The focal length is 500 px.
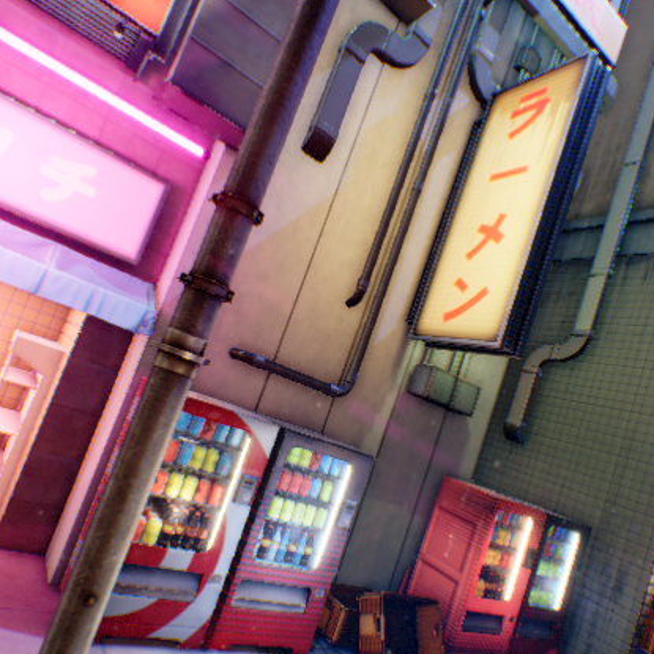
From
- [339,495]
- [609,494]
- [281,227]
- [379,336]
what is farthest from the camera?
[609,494]

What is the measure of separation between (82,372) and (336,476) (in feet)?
9.31

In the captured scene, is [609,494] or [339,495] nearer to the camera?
[339,495]

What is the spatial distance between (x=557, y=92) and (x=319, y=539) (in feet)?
18.1

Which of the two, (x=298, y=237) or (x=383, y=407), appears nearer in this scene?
(x=298, y=237)

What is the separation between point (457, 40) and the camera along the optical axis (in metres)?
6.79

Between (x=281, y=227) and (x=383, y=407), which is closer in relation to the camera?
(x=281, y=227)

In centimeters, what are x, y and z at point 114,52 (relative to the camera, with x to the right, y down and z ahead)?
(-210, -269, 503)

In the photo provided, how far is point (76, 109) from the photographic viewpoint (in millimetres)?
4952

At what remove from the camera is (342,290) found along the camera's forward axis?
603 cm

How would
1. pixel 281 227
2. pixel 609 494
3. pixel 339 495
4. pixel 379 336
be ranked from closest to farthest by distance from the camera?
pixel 339 495 < pixel 281 227 < pixel 379 336 < pixel 609 494

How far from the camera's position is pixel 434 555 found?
659cm

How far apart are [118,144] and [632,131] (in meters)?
8.74

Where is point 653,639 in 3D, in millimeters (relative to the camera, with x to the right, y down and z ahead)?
(4329, 4161, 6641)

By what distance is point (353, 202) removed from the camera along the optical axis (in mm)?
6052

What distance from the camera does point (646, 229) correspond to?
8.56 metres

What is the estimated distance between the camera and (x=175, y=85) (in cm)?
447

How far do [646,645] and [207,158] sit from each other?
832cm

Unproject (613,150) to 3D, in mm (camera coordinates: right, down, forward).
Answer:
(5358, -3284, 9744)

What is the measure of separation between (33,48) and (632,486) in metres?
8.96

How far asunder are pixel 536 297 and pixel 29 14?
5.60 metres

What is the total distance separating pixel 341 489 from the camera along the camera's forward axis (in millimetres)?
5062

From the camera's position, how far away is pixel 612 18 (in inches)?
315
